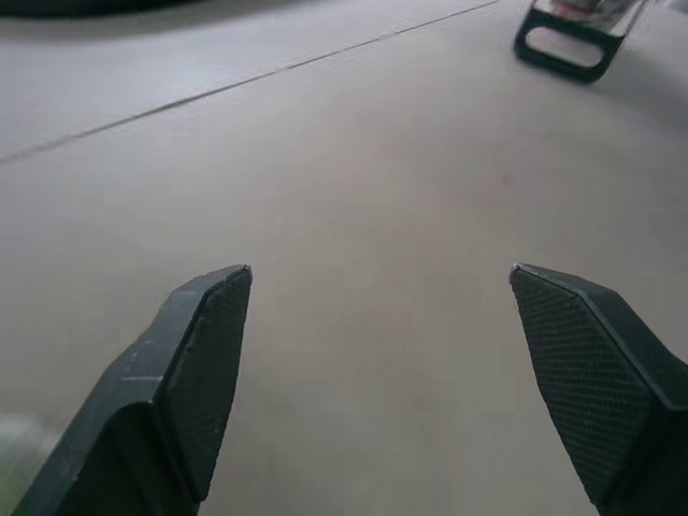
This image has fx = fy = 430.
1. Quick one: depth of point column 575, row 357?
Roughly 7.4 cm.
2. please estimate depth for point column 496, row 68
Roughly 32.1 cm.
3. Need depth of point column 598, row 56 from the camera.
Roughly 35.1 cm.
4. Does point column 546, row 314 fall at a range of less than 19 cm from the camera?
Yes.
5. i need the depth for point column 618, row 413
Roughly 6.3 cm.
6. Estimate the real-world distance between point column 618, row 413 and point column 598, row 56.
Roughly 38.8 cm.
